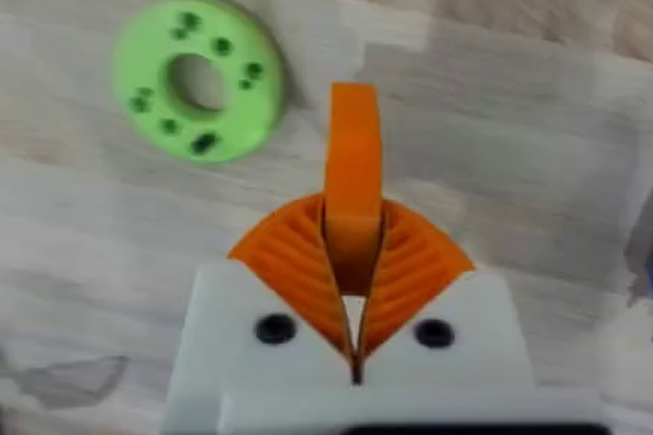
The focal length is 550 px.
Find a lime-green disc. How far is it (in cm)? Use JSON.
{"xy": [192, 26], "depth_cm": 27.7}
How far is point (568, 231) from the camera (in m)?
0.323
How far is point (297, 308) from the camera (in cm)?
15.5
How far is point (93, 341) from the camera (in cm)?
41.7
